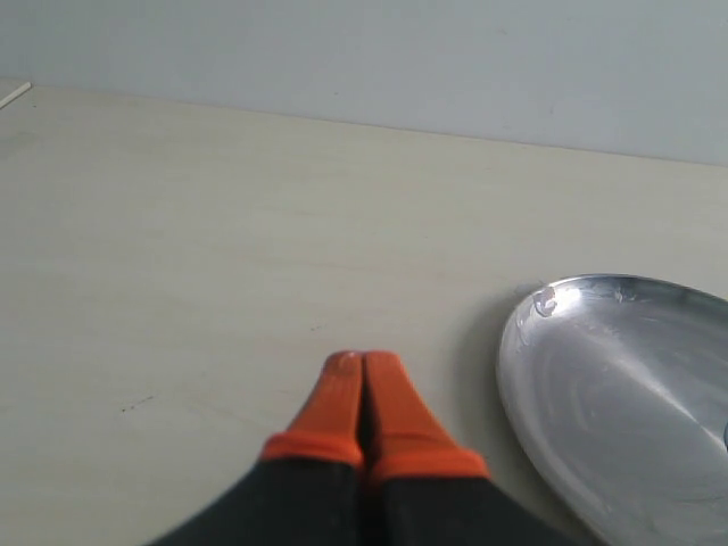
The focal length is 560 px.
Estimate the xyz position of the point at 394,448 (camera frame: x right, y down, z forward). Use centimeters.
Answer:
(0.5, 2.9, 8.1)

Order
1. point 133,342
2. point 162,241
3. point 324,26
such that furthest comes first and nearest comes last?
1. point 324,26
2. point 162,241
3. point 133,342

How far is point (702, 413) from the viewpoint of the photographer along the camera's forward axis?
0.345 m

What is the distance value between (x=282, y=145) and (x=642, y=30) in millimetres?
396

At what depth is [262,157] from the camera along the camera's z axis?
562 millimetres

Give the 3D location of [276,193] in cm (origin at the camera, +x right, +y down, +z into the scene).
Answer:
(-7.7, -4.9, 50.7)

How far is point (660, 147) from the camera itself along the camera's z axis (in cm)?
67.1

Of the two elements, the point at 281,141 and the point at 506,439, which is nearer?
the point at 506,439

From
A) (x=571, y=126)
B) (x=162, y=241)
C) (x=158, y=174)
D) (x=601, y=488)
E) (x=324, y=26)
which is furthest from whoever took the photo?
(x=571, y=126)

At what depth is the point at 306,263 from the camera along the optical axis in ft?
1.400

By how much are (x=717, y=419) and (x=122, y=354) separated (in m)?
0.359

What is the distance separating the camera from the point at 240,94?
646mm

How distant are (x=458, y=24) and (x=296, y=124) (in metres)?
0.206

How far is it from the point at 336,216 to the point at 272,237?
65mm

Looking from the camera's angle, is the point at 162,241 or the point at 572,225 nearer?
the point at 162,241

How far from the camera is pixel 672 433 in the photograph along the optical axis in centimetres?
33.0

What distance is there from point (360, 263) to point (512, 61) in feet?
1.073

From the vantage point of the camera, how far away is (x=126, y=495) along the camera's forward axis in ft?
0.871

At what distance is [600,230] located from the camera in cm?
51.9

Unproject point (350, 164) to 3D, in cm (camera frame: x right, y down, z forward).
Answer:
(-1.1, -8.6, 57.4)

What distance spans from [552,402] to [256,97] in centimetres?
47.0

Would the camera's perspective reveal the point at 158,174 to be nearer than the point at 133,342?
No

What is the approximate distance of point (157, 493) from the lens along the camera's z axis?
268 mm
